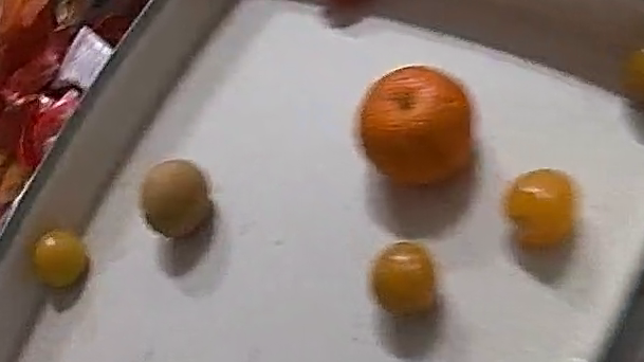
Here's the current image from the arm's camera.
The orange tomato at 401,281 is approximately 19 mm in width.
